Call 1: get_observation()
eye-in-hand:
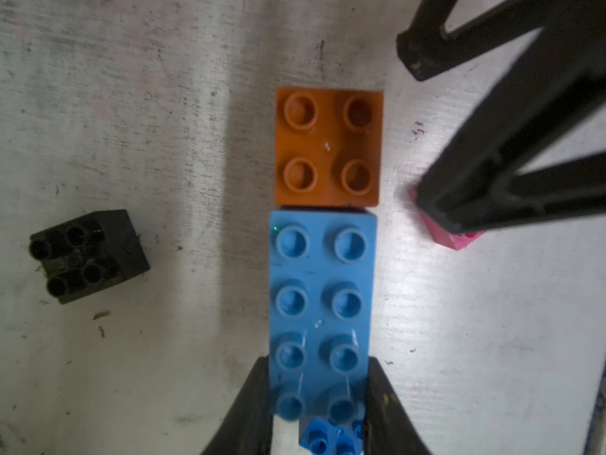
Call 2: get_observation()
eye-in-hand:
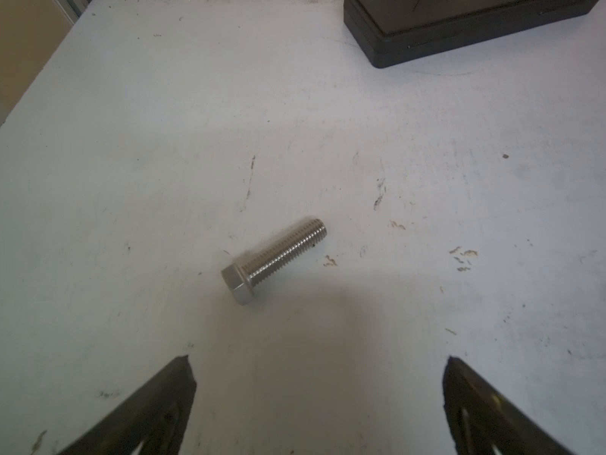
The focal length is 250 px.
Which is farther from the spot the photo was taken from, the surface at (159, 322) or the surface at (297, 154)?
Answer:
The surface at (297, 154).
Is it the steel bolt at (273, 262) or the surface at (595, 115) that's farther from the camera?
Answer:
The surface at (595, 115).
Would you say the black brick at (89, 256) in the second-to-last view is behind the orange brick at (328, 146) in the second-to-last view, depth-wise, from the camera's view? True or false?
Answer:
True.
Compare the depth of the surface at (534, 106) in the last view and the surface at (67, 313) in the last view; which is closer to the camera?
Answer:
The surface at (67, 313) in the last view.
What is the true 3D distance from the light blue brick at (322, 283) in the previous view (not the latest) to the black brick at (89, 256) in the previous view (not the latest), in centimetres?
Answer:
Approx. 10.8 cm.
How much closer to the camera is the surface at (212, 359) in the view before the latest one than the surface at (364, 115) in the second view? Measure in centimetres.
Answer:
7.0 cm.
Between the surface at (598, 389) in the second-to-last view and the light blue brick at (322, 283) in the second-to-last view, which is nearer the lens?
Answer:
The light blue brick at (322, 283) in the second-to-last view.
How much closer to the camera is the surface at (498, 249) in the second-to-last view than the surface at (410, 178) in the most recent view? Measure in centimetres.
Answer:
4.7 cm.
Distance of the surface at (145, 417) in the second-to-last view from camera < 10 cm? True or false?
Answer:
False.
